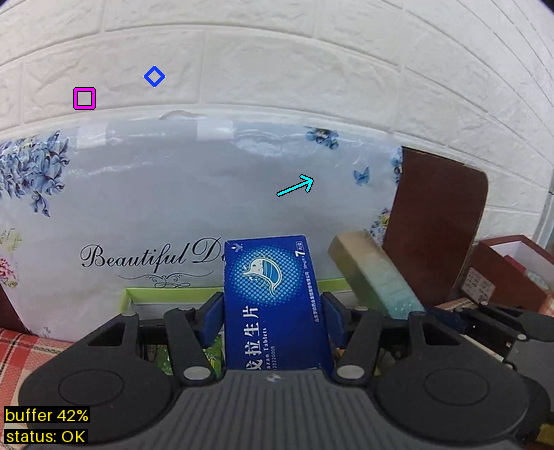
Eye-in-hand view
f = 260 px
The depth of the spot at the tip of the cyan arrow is 0.229 meters.
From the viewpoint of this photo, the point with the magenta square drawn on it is 0.164 meters away.
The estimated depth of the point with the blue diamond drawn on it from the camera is 0.177 meters.
